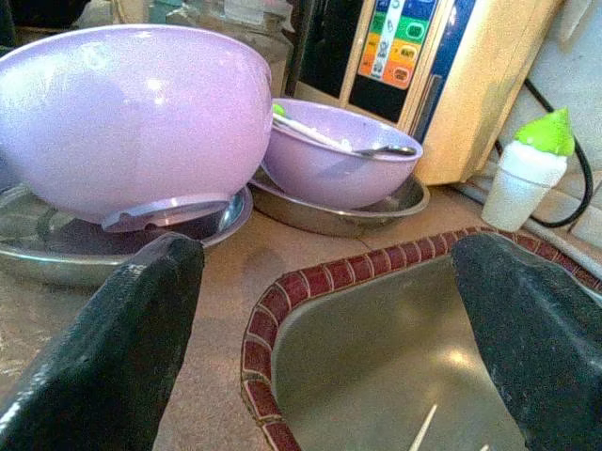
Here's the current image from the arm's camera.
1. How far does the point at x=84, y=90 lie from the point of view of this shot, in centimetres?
14.4 cm
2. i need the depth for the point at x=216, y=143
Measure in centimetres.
17.4 cm
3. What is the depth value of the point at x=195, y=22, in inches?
14.8 in
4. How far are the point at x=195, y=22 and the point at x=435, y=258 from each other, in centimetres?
32.6 cm
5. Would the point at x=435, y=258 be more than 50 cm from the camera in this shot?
nope
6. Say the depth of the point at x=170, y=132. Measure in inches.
6.3 in
